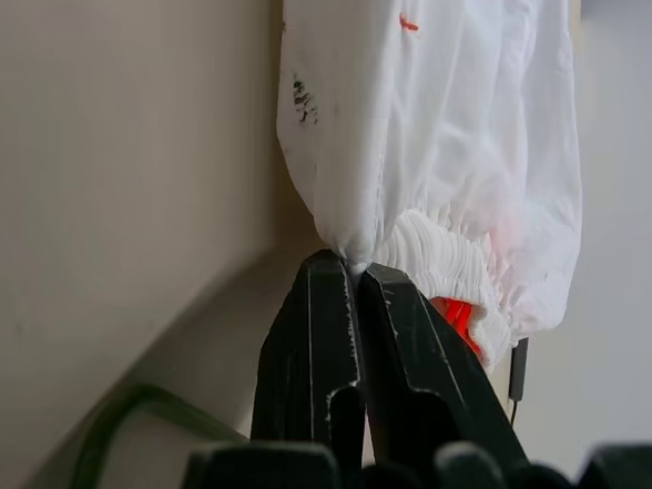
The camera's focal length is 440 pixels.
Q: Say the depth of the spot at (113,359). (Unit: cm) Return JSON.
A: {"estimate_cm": 7.4}
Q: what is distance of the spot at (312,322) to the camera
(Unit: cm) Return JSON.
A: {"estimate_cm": 6.6}
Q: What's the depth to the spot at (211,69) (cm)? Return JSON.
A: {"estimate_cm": 8.4}
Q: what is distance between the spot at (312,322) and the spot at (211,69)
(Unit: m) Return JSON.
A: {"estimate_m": 0.053}
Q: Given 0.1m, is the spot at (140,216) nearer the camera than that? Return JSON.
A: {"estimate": true}
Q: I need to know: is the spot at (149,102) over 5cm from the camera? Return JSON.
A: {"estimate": true}
